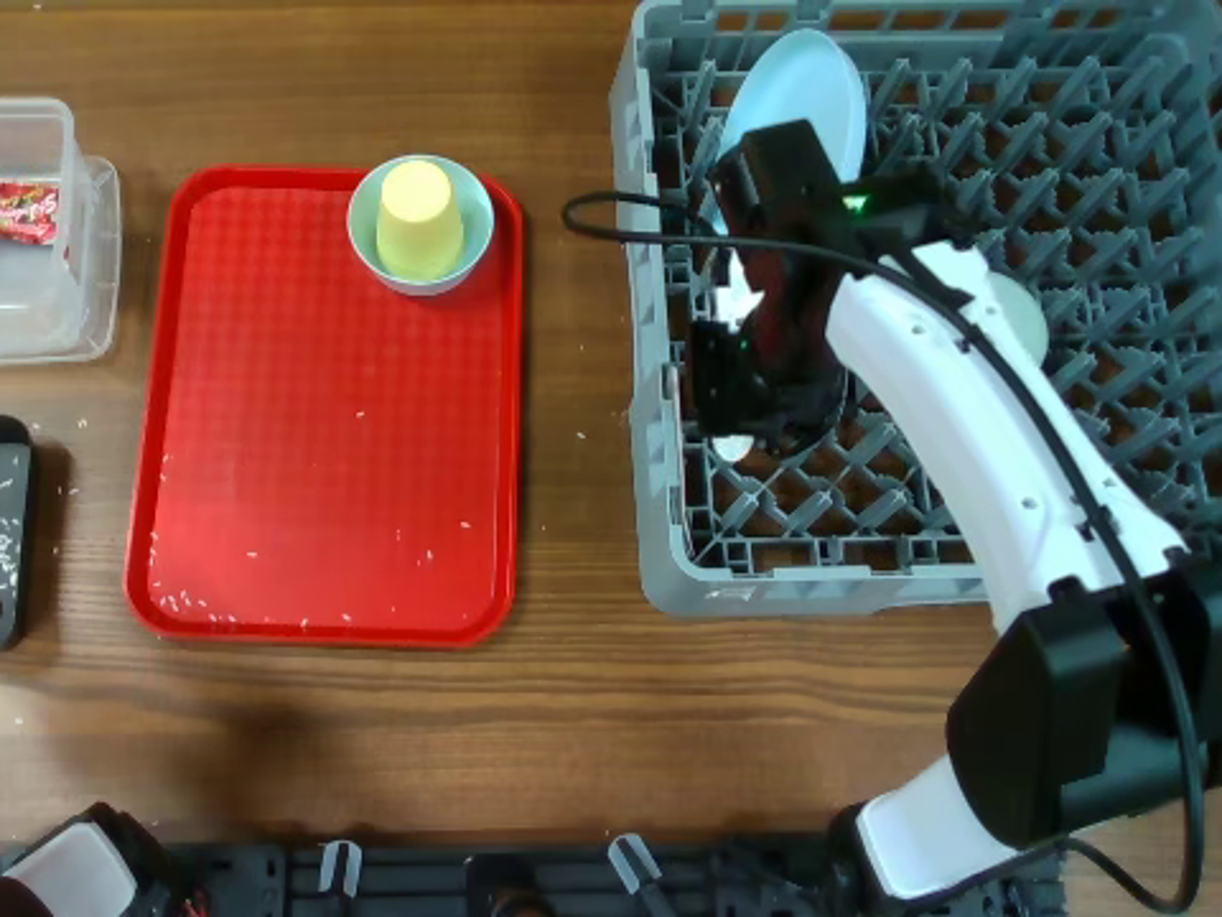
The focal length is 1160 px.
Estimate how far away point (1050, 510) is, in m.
0.449
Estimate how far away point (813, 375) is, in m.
0.664
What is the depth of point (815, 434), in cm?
72.5
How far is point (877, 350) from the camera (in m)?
0.527
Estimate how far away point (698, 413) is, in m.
0.705
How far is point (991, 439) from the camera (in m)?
0.470
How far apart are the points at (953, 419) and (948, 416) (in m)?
0.003
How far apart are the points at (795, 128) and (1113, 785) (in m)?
0.361
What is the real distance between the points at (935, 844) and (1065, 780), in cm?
17.5
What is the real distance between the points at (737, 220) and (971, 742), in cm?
30.7
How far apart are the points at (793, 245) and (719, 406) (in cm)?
17.0
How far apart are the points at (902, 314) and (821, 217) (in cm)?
6.4
